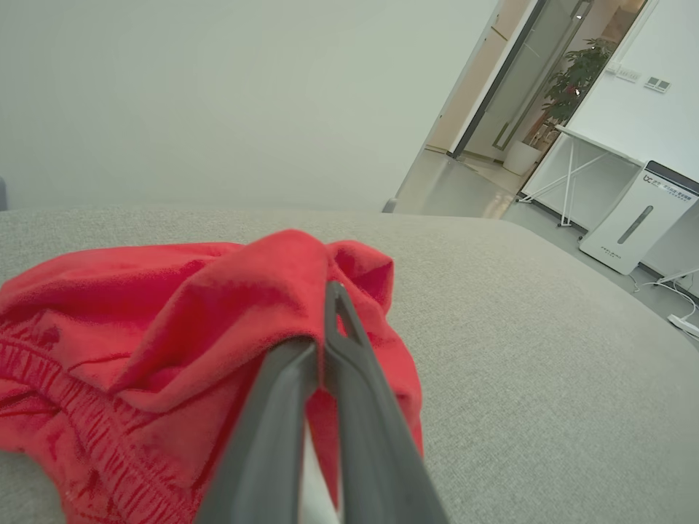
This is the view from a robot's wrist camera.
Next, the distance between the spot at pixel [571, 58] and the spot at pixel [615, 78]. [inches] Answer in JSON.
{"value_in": 49.8}
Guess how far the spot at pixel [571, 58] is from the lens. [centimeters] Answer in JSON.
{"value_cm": 394.1}
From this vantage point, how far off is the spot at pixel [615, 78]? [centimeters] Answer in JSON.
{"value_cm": 292.9}
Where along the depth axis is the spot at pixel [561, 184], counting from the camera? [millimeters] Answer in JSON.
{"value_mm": 3266}
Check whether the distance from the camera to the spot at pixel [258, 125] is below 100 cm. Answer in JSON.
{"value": true}
